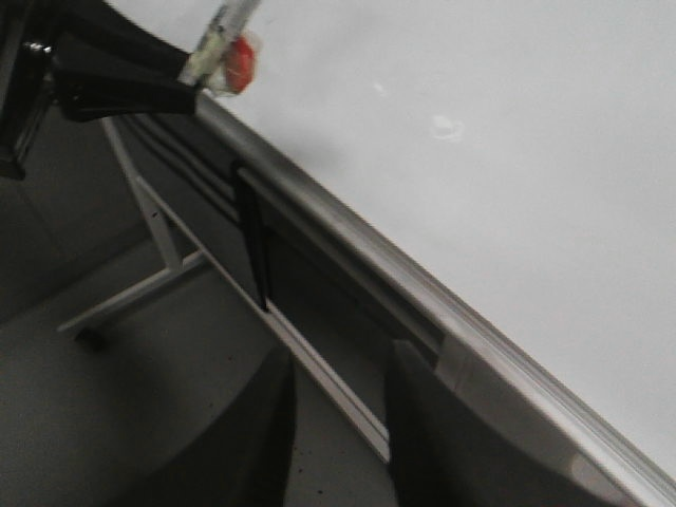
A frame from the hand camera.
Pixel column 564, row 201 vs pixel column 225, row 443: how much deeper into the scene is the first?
Around 0.183 metres
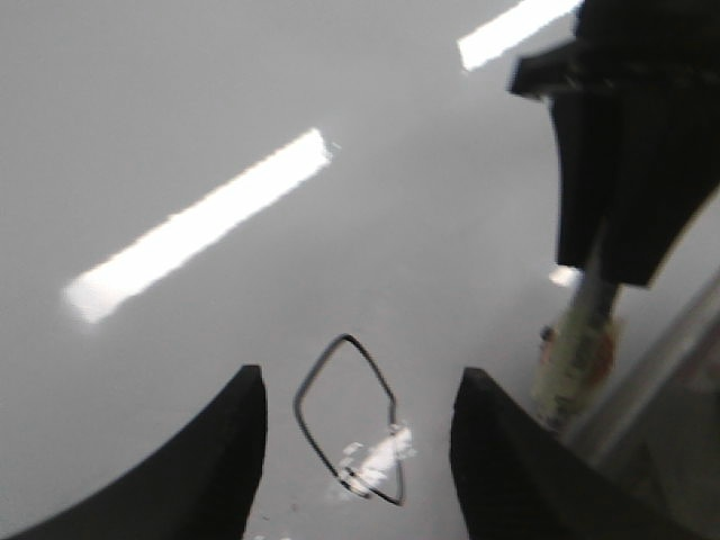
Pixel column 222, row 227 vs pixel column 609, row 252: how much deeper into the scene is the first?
Around 0.146 metres
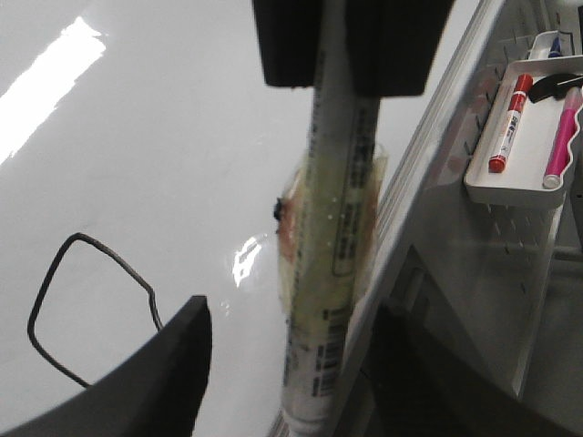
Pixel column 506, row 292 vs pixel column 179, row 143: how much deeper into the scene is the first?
Around 0.302 metres
